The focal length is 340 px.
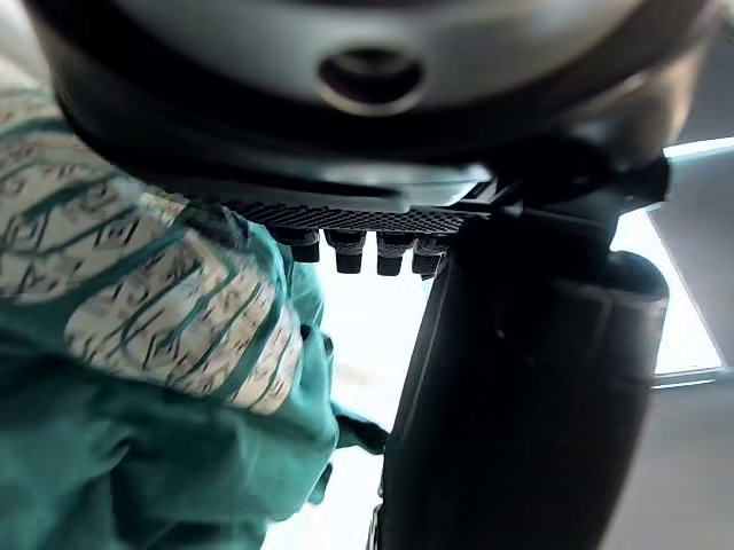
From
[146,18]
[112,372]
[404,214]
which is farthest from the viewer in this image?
[112,372]

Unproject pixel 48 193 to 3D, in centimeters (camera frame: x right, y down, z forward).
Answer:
(-8.0, -2.4, 8.1)

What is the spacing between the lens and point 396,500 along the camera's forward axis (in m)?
0.064

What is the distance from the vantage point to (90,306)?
84 mm

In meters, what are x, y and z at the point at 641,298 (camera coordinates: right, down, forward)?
(0.037, 0.001, 0.048)

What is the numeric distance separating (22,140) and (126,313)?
0.050 metres

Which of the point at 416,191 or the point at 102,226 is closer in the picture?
the point at 416,191

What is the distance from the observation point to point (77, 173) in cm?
8.5

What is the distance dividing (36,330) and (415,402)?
0.090 m

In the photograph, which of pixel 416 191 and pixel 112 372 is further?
pixel 112 372

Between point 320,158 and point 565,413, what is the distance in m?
0.052

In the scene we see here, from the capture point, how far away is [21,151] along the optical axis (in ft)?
0.269

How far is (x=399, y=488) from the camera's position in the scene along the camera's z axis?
0.064 meters

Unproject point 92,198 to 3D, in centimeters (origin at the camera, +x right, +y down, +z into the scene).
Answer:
(-7.3, -2.4, 8.6)

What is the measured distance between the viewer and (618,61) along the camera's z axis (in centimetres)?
4.1

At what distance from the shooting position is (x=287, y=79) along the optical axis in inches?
1.71

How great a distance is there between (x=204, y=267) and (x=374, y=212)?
0.060m

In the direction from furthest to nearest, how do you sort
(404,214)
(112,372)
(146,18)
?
(112,372) > (404,214) > (146,18)

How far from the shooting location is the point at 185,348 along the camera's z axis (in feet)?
0.317

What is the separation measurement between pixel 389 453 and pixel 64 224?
9.3 centimetres

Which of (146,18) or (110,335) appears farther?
(110,335)

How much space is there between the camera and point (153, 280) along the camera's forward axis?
9.1 centimetres

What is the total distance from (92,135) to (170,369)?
0.211 ft
